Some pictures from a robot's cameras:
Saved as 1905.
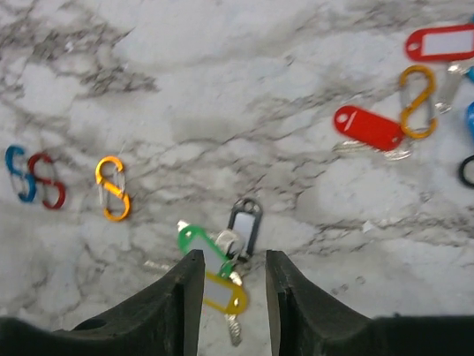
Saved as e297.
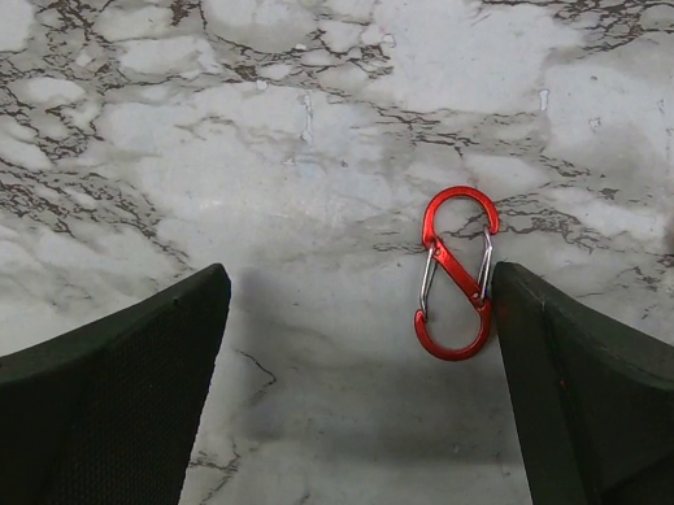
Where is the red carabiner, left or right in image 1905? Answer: left
